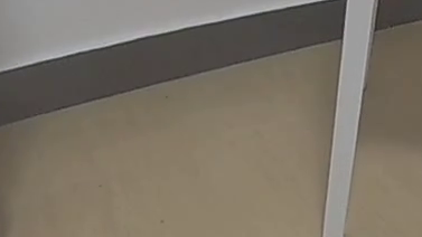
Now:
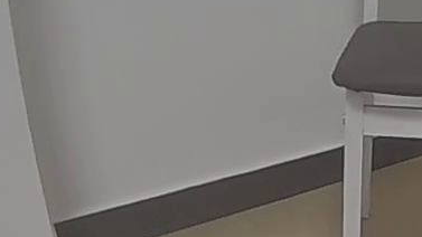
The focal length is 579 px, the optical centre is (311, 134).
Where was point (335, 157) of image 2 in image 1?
[334, 8]
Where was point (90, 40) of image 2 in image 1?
out of view
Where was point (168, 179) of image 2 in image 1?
[117, 27]
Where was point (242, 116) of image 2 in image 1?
out of view
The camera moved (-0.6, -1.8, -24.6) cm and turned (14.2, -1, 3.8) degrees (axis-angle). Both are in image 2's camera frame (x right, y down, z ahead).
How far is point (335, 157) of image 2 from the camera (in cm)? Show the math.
In image 1: (334, 8)
Lens distortion: small
Corrected for the turn = (334, 8) rotated by (-14.2, 1, -3.8) degrees = (340, 152)
Disparity in x = 340 - 335 = 5 px, too small to triangulate
Depth ≈ 134.5 cm
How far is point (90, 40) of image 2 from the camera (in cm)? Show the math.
In image 1: out of view, so can't triangulate
Depth ≈ 97.1 cm
